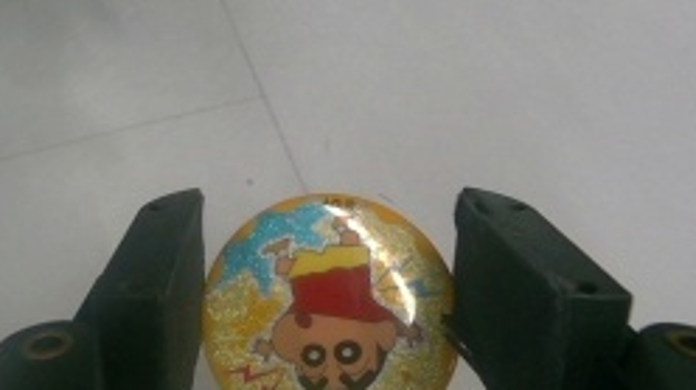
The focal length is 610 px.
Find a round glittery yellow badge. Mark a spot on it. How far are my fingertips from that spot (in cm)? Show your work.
Where the fingertips would meet: pixel (325, 239), depth ≈ 11.2 cm
Round glittery yellow badge: pixel (329, 352), depth ≈ 8.2 cm
Ahead = object depth - fingertip depth = 8.2 - 11.2 = -3.0 cm
Right of the fingertips ≈ -0.2 cm
Down from the fingertips ≈ 1.3 cm
Straight-line distance = sqrt(ahead^2 + right^2 + down^2) = sqrt((-3.0)^2 + (-0.2)^2 + 1.3^2) = 3.3 cm
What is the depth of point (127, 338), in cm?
7.0
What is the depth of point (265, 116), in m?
0.20
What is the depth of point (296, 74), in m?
0.21
